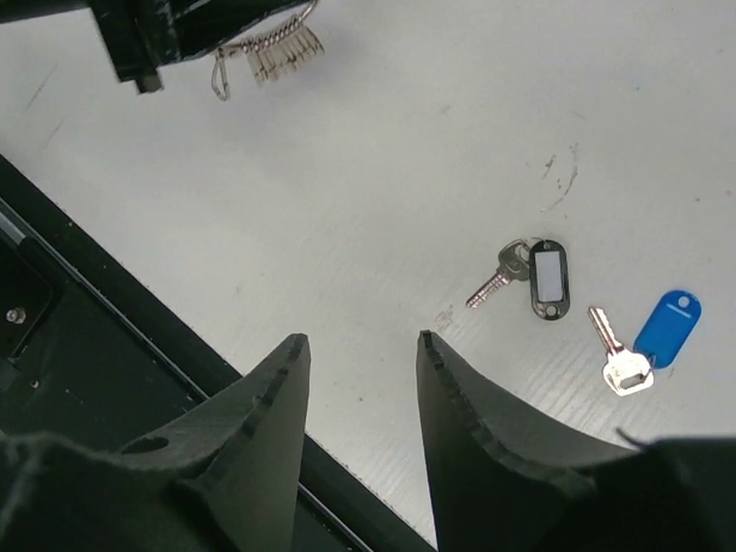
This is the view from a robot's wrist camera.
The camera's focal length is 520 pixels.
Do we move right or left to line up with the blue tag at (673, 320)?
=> Right.
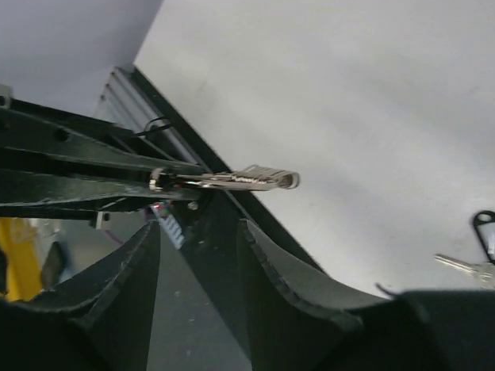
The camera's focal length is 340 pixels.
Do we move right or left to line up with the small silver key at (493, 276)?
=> Right.
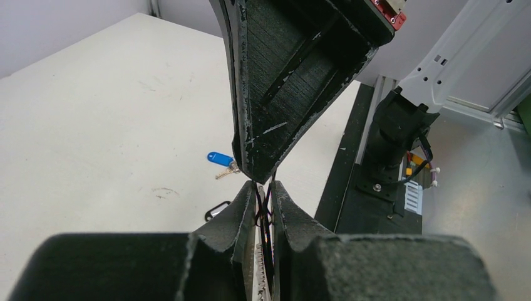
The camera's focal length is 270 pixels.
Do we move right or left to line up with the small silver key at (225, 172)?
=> Left.
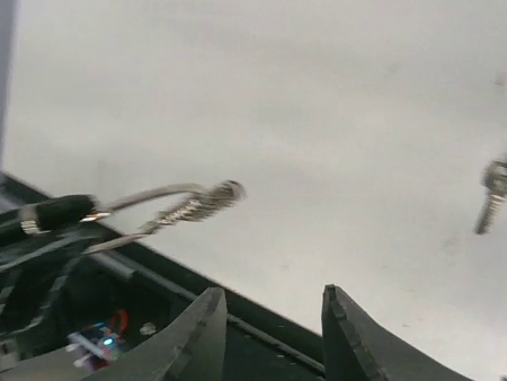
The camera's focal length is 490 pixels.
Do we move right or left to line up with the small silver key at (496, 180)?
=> Right.
